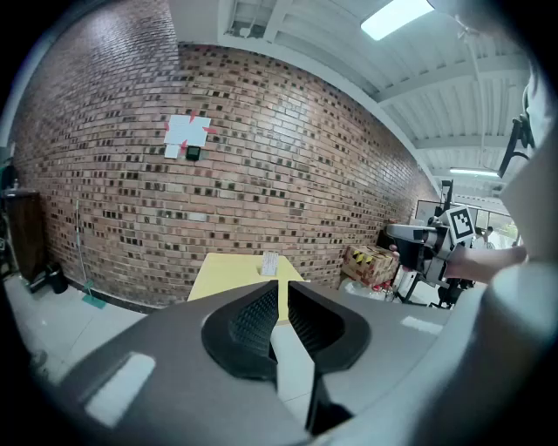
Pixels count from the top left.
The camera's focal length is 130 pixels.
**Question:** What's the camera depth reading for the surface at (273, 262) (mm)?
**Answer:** 777 mm

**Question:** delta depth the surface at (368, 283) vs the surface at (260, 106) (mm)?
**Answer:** 265 mm

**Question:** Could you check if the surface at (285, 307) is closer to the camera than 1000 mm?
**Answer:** yep

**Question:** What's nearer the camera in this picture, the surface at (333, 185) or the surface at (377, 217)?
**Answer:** the surface at (333, 185)

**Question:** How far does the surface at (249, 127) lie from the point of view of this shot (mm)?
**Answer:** 813 mm

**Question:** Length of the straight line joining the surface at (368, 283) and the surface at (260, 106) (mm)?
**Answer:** 1791 mm

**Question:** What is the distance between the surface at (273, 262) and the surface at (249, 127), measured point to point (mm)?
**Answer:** 938 mm

